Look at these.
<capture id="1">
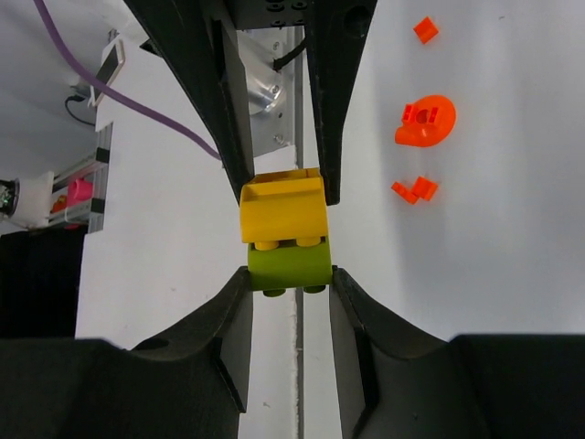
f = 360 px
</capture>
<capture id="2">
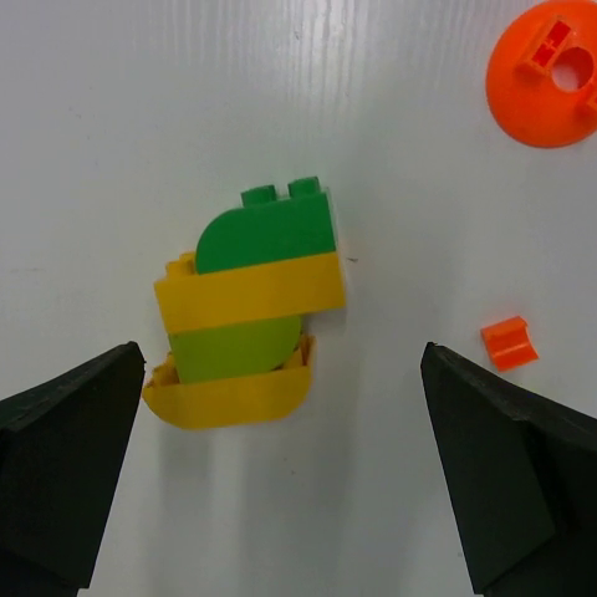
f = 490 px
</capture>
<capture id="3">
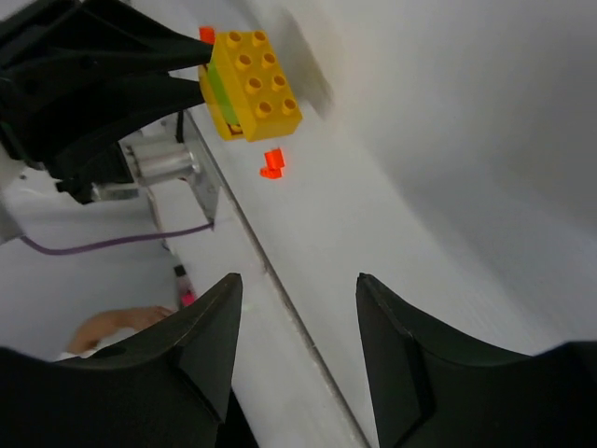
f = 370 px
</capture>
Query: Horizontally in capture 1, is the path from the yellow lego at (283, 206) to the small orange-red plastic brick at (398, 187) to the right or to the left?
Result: Right
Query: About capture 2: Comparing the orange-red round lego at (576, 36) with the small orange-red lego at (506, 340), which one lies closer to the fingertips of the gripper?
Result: The small orange-red lego
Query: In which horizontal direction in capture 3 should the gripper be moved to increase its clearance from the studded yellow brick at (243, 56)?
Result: Right
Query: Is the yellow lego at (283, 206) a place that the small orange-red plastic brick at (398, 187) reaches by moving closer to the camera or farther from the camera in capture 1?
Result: Closer
